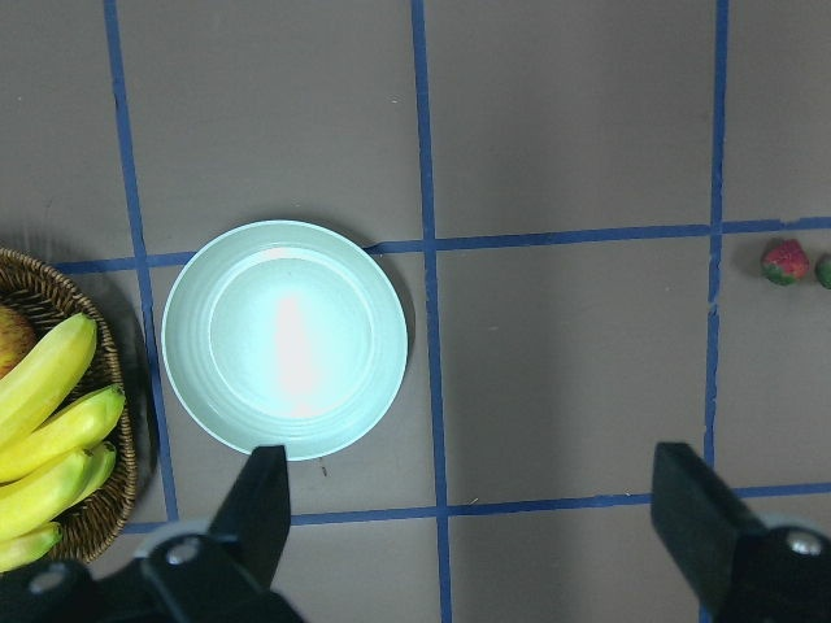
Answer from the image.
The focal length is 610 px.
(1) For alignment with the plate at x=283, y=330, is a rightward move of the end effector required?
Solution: no
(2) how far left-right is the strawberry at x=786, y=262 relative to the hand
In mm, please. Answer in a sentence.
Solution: To be in line with the strawberry at x=786, y=262, the fingertips should slide 268 millimeters right.
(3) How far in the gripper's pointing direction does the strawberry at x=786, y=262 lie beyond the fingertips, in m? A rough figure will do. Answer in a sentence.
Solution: To be level with the strawberry at x=786, y=262, the gripper must still advance 0.34 meters.
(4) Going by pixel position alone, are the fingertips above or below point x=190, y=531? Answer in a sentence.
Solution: The fingertips appear above point x=190, y=531 in the picture.
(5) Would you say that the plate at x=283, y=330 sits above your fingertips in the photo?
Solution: Yes.
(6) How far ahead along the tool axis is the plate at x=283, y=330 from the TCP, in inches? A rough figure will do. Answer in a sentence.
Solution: Moving straight along its axis, the tool tip reaches the level of the plate at x=283, y=330 after 13 inches.
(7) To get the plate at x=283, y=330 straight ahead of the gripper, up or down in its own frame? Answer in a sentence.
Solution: In gripper coordinates, pointing straight at the plate at x=283, y=330 requires the gripper to move down.
